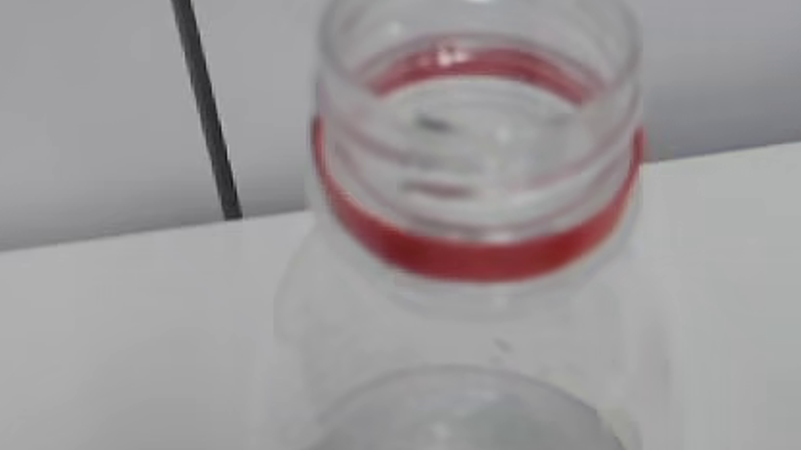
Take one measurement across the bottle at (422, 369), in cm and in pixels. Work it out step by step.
Actual span ≈ 14.2 cm
Endpoints: (268, 369), (667, 369)
Span in pixels = 667 - 268 = 399 px
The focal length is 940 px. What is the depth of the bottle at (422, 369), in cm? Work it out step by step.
Depth = focal length · actual span / span in pixels = 940 · 14.2 / 399 = 33.5 cm
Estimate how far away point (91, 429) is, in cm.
31.2
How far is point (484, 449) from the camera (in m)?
0.316
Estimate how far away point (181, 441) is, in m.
0.311
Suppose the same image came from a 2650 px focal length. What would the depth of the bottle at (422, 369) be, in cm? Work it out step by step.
Depth = focal length · actual span / span in pixels = 2650 · 14.2 / 399 = 94.3 cm
